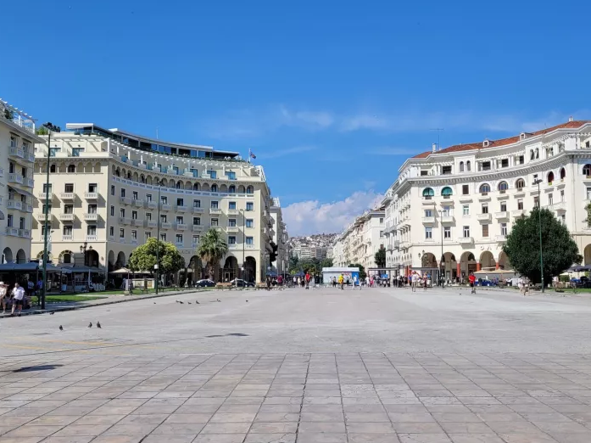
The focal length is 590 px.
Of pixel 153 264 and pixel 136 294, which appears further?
pixel 153 264

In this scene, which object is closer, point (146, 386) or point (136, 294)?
point (146, 386)

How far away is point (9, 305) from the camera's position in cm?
2956

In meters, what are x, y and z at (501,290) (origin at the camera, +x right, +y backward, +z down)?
(22.29, -62.89, 7.48)

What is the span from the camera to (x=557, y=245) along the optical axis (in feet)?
201

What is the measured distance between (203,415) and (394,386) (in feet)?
9.76

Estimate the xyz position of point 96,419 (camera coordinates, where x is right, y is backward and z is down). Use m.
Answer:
(-2.22, -6.71, 2.21)

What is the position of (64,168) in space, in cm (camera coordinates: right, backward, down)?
(-3013, -7891, -692)

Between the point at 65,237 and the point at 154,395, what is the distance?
244ft

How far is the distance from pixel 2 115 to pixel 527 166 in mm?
62556

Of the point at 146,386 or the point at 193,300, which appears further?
the point at 193,300

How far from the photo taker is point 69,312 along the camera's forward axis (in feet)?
96.2

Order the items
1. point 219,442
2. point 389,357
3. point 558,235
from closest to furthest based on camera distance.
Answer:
point 219,442 < point 389,357 < point 558,235

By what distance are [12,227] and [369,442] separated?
185ft

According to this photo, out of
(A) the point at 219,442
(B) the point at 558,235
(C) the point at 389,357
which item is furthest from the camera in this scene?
(B) the point at 558,235

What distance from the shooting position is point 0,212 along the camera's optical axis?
5143cm

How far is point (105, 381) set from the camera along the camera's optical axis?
9167mm

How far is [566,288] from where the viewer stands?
57331mm

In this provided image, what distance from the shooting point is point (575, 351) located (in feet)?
40.0

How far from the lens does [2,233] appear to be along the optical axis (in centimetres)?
5304

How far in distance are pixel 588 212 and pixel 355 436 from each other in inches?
2764

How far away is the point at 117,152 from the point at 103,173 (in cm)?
443

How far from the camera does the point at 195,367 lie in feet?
34.5
